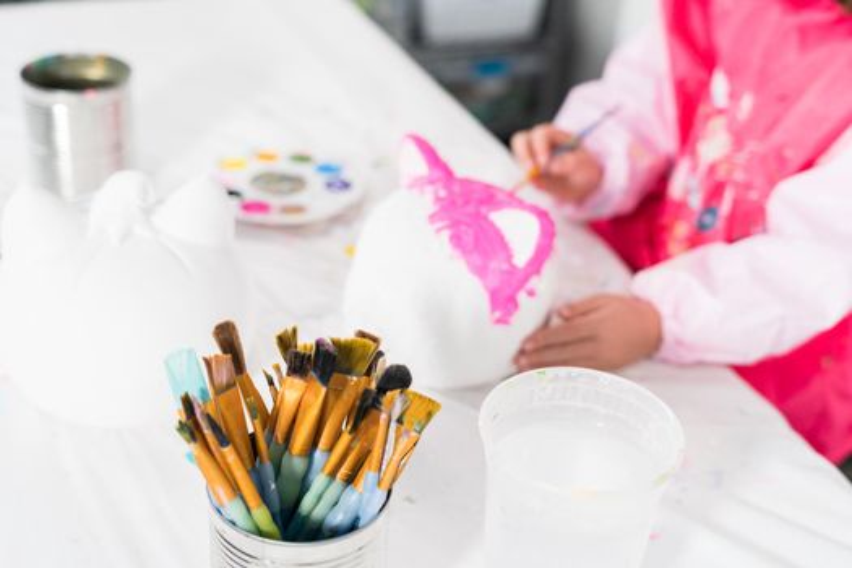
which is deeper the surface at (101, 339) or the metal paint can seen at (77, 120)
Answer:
It's the metal paint can seen at (77, 120).
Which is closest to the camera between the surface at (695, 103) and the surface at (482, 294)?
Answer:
Should be the surface at (482, 294).
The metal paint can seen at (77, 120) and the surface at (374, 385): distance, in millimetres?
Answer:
Close to 482 mm.
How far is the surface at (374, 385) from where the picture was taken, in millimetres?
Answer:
963 mm.
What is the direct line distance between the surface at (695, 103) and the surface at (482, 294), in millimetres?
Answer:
Close to 384 mm.
